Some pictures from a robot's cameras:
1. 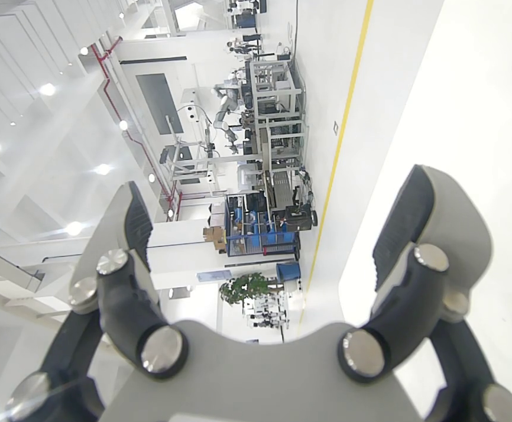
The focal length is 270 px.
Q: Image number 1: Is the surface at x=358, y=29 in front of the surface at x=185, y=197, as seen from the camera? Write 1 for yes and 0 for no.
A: 1
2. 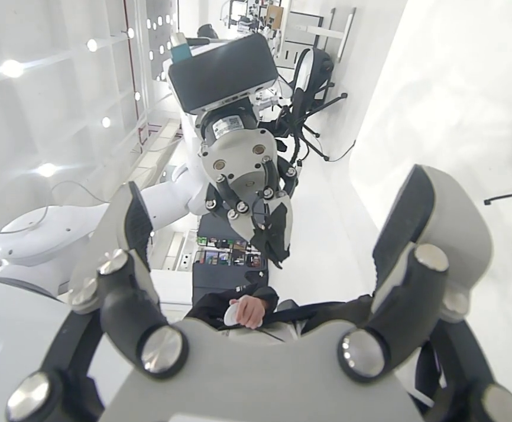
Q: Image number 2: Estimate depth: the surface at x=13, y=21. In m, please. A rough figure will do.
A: 3.8 m
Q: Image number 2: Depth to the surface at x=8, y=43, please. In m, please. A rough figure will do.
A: 3.8 m
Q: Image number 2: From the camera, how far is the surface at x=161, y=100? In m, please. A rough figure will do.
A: 6.3 m
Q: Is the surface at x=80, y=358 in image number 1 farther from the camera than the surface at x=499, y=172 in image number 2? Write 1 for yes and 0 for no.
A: 0
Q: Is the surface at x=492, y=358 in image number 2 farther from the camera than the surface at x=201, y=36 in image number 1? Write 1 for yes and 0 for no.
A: 0
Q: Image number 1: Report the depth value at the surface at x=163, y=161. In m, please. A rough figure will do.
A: 4.4 m
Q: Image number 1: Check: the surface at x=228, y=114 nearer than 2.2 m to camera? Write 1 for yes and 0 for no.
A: 0
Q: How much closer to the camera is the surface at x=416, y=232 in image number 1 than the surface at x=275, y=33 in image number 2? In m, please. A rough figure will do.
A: 2.3 m
